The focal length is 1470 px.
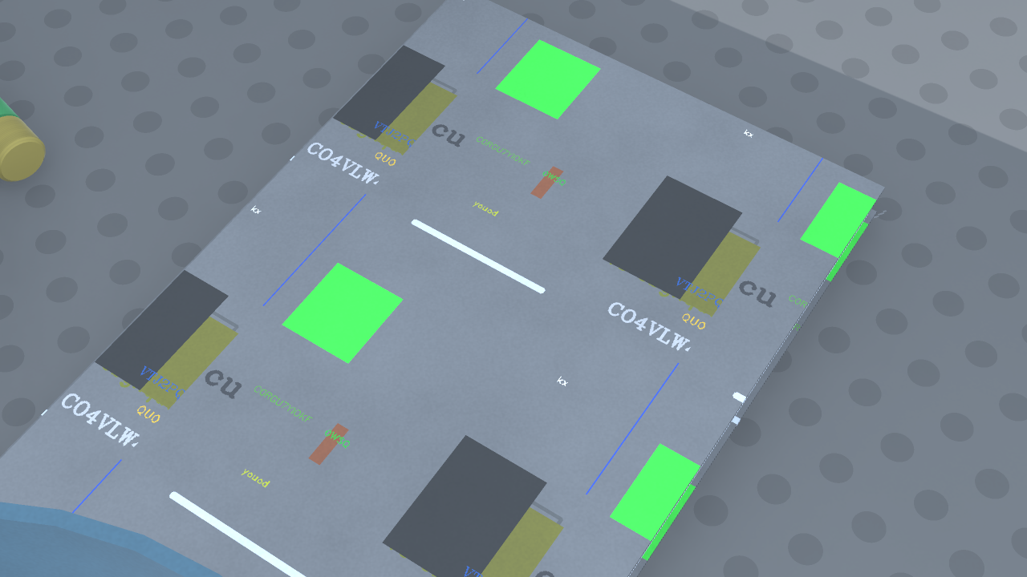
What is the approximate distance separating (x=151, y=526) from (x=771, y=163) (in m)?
0.18

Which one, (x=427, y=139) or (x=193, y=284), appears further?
(x=427, y=139)

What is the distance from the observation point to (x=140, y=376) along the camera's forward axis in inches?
13.94

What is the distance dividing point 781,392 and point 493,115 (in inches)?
4.31

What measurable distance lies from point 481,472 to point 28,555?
11.7cm

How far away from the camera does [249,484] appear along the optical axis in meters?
0.34

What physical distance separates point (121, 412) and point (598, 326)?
11.7 centimetres

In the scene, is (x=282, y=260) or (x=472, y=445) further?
(x=282, y=260)

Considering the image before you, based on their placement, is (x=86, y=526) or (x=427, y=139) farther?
(x=427, y=139)

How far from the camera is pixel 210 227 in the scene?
0.40 m

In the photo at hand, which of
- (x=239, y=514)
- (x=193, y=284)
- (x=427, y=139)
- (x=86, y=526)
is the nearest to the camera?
(x=86, y=526)

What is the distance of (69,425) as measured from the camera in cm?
34.6

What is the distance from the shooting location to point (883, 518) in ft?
1.14

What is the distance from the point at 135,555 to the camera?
0.784 feet

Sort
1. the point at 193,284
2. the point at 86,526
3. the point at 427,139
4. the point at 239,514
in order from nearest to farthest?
the point at 86,526 < the point at 239,514 < the point at 193,284 < the point at 427,139

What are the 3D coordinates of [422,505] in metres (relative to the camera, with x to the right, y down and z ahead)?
(-0.021, 0.050, 0.335)

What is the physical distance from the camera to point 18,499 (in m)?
0.34

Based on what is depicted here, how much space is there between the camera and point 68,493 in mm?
336

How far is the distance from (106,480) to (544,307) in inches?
4.43

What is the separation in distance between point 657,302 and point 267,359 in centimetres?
9.7

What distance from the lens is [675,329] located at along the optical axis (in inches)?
14.28

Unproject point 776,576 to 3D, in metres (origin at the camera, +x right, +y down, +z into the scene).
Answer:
(0.060, 0.066, 0.338)

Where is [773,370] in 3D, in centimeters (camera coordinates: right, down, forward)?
(6.5, 2.1, 36.9)
